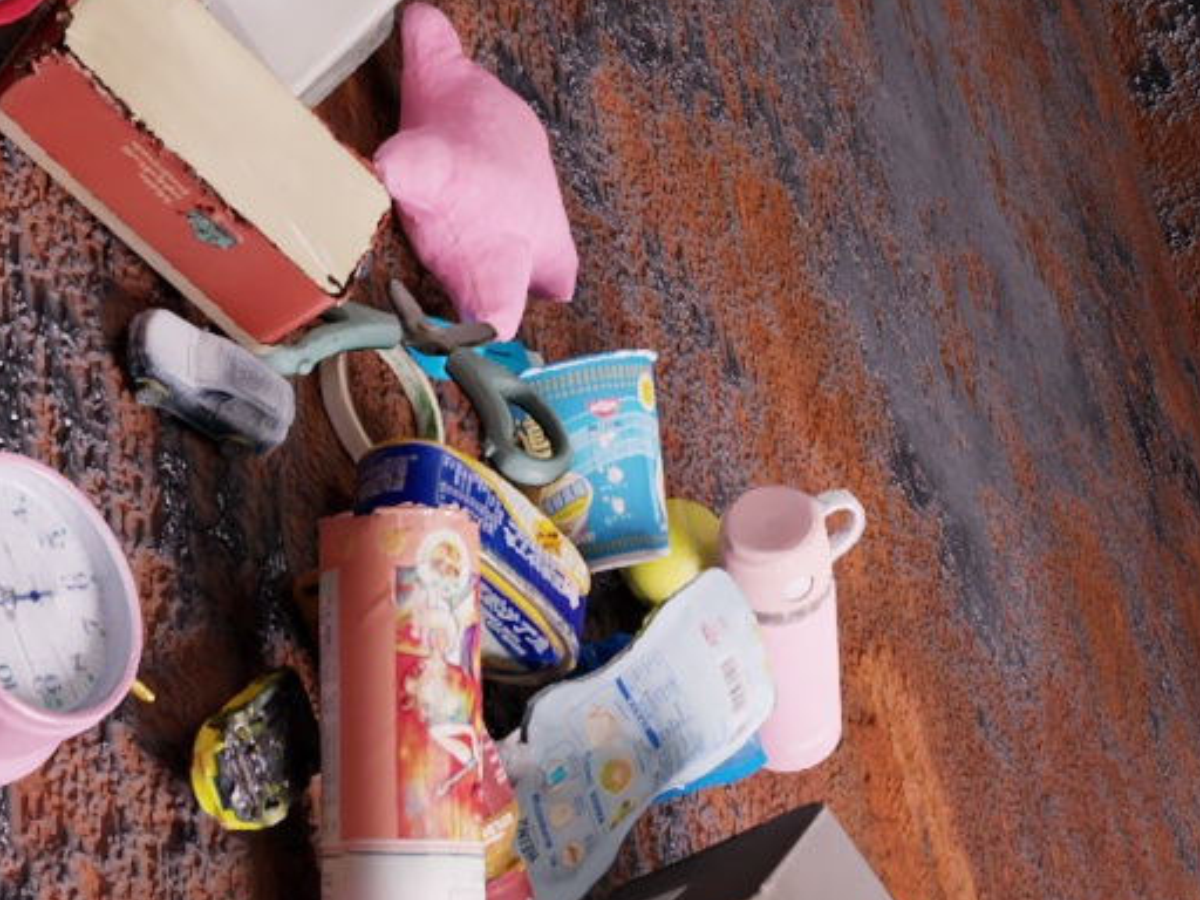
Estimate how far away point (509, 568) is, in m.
1.004
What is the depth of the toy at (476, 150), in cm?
117.0
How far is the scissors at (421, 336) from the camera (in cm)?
101.4
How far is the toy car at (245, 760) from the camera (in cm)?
87.7
